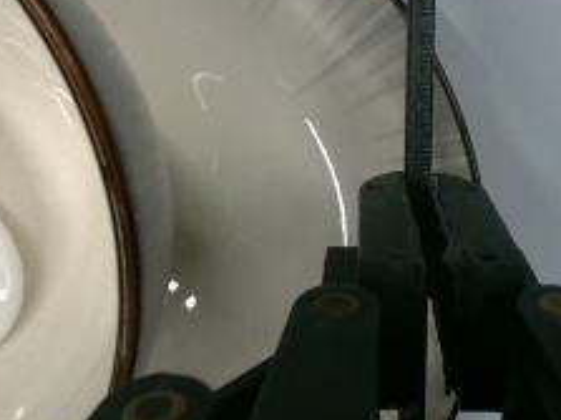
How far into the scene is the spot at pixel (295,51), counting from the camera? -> Approx. 0.126 m
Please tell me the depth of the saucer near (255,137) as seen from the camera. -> Approx. 0.134 m
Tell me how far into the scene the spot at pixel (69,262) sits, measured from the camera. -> Approx. 0.124 m
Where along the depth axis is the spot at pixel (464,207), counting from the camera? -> Approx. 0.089 m
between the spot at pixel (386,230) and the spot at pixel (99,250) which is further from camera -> The spot at pixel (99,250)
